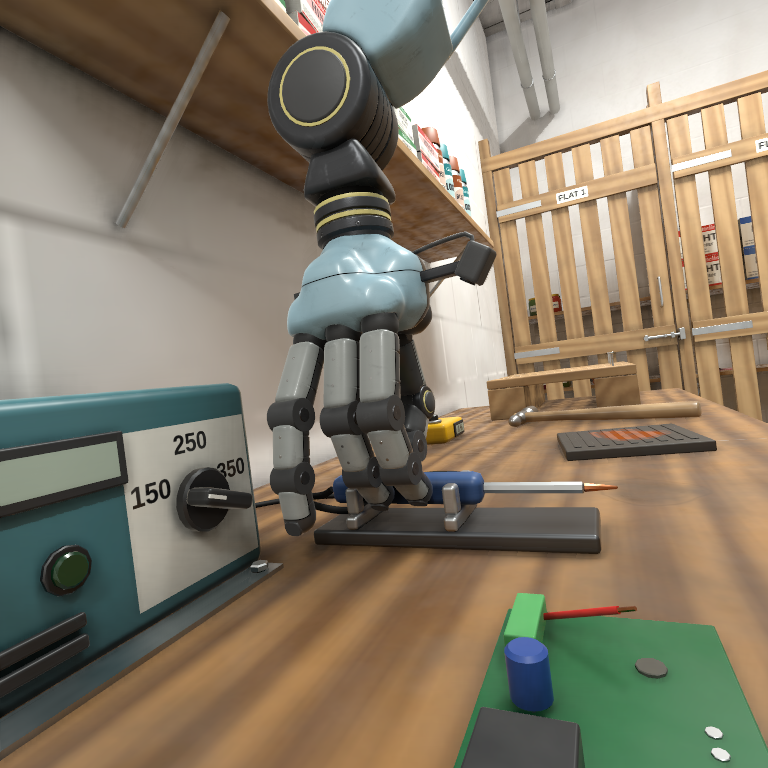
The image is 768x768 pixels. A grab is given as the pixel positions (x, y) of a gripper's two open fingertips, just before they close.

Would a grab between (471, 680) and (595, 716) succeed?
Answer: Yes

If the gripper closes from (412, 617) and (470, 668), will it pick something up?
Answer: No

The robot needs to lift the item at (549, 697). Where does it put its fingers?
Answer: [[474, 691], [590, 691]]

